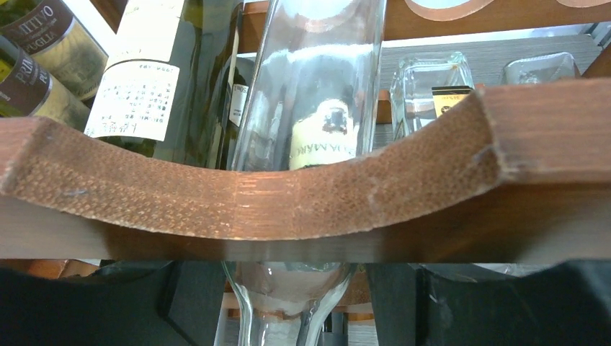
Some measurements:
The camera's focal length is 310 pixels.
1. Distance from the end of the fingers to the bottle @ 155,117, please. Tell me briefly.
Around 8.5 centimeters to the bottle @ 155,117.
2. Work out how far the gripper fingertips are from the maroon label @ 41,28. Tell me briefly.
It's 27.6 centimeters.
